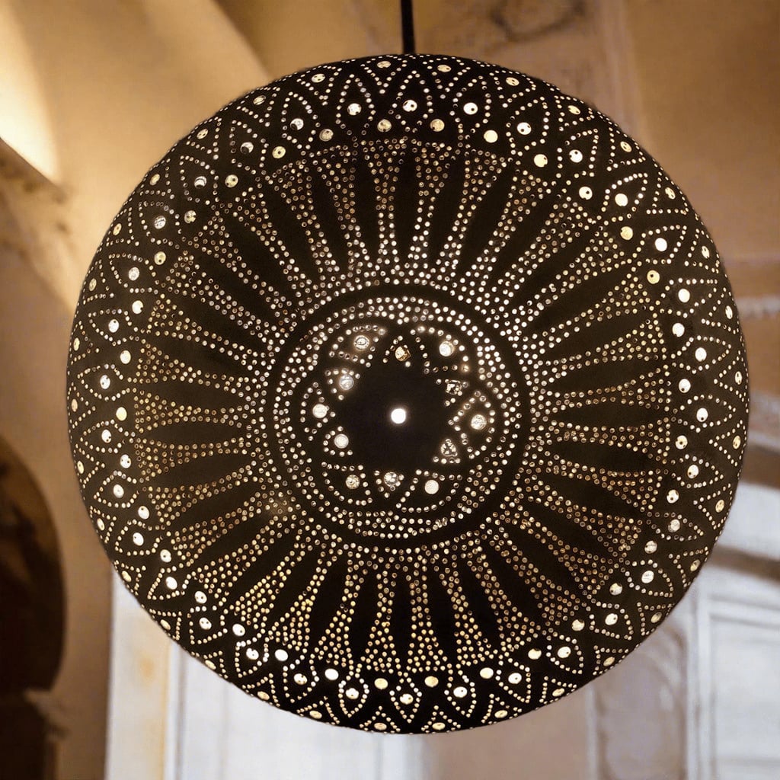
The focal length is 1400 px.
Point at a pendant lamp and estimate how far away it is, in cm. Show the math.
Location: (410, 391)
Endpoints: (82, 293), (733, 494)
Apparent size = √((733 - 82)² + (494 - 293)²) = 681 px
True size ≈ 45.0 cm
Depth = focal length · true size / apparent size = 1400 · 45.0 / 681 = 92.5 cm
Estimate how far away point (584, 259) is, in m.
0.916
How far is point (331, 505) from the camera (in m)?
0.913
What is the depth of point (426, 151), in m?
0.924
